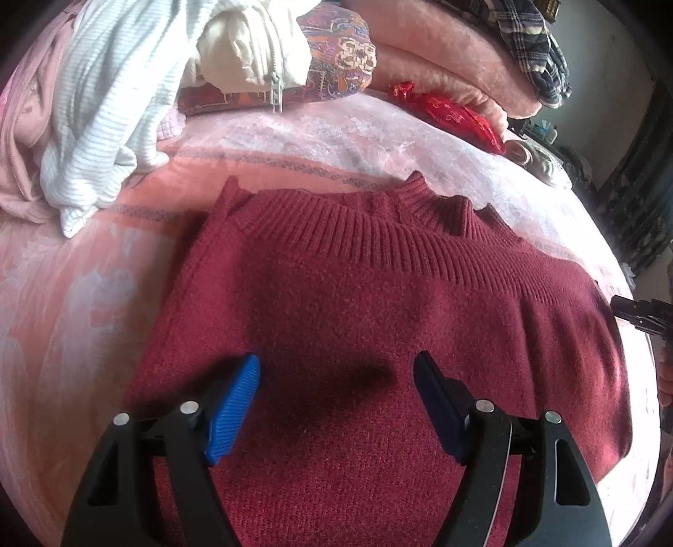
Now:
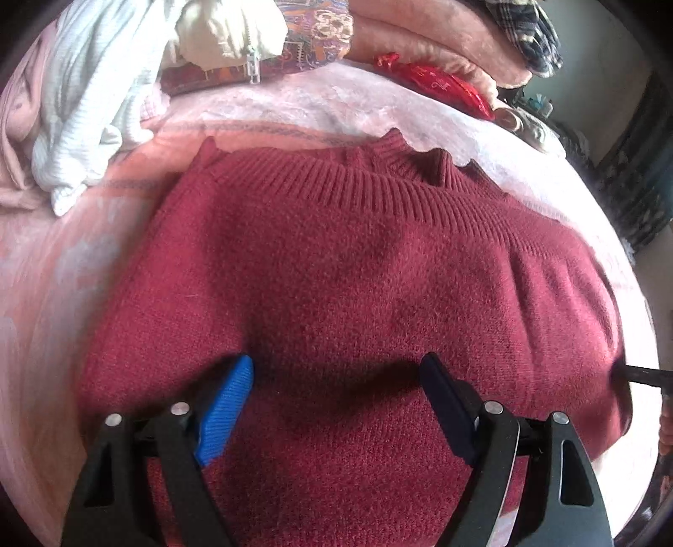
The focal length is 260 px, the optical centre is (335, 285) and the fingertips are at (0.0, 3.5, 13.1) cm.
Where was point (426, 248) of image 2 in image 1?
[451, 308]
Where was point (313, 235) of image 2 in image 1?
[349, 297]
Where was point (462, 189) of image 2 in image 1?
[480, 239]
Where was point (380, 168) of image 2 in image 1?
[405, 217]
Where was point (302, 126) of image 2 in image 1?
[325, 163]
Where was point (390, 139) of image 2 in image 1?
[413, 184]
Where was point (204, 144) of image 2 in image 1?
[227, 183]
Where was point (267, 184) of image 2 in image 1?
[296, 238]
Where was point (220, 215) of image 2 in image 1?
[250, 272]
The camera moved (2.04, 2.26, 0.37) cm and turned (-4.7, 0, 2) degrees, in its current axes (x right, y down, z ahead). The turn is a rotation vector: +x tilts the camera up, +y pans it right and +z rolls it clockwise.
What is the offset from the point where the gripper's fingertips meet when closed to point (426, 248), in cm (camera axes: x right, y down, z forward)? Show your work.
Same point in image 1: (451, 308)
Lens distortion: too large to triangulate
Depth ≈ 15.0 cm
Right of the camera ≈ 5.6 cm
Down from the camera ≈ -2.3 cm
Offset = (right, down, depth) - fingertips = (5.6, -2.3, 15.0) - (0.0, 3.5, 13.1) = (5.6, -5.8, 1.9) cm
Is that point where the fingertips would close? no
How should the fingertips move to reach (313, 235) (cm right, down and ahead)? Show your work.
Same point in image 1: (349, 297)
Lens distortion: small
Without the rotation = (349, 297) rotated by (4.7, 0, -2) degrees = (349, 275)
Disparity in y = 275 - 235 = 40 px
Pixels from centre = 275 - 285 = -10 px
Depth = (focal length * move down - pixels from centre * move ahead) / disparity = (260 * 2.26 - (-10) * 0.37) / 40 = (587.6 - (-3.7)) / 40 = 591.3 / 40 = 14.8 cm
Right of the camera = (x - centre x) * depth / focal length = (313 - 335) * 14.8 / 260 = -1.3 cm
Down from the camera = (y - centre y) * depth / focal length = (235 - 285) * 14.8 / 260 = -2.8 cm
Offset = (right, down, depth) - fingertips = (-1.3, -2.8, 14.8) - (0.0, 3.5, 13.1) = (-1.3, -6.3, 1.7) cm
Is that point where the fingertips would close? no
